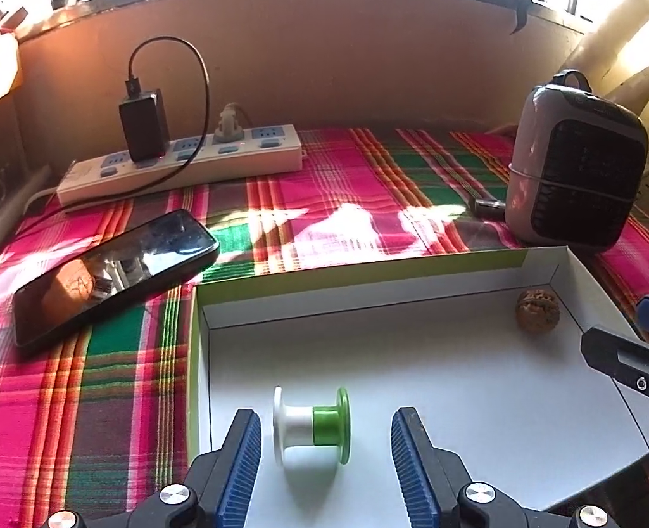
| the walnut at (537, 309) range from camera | 20 centimeters |
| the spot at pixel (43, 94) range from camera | 40 centimeters |
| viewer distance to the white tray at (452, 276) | 22 centimeters |
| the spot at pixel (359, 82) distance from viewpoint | 47 centimeters |
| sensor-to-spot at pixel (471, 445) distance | 16 centimeters |
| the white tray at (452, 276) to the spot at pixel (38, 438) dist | 26 centimeters |
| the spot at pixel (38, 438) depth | 16 centimeters |
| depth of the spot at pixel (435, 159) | 42 centimeters |
